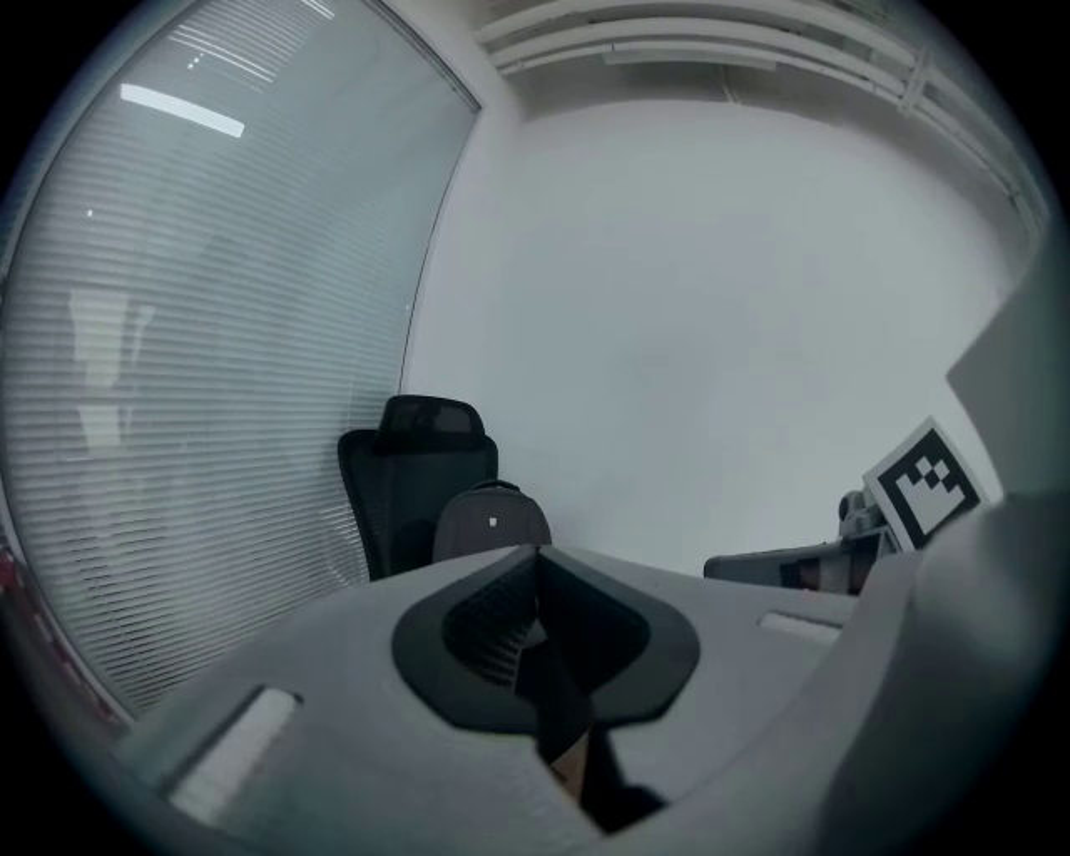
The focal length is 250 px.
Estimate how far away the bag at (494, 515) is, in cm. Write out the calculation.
Physical span ≈ 29.8 cm
Edges: (438, 524), (540, 509)
Span in pixels = √((540 - 438)² + (524 - 509)²) = 103 px
Depth = focal length × physical span / span in pixels = 250 × 29.8 / 103 = 72.3 cm
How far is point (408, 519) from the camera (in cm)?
67.0
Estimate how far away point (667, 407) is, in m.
0.730
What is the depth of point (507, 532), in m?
0.696
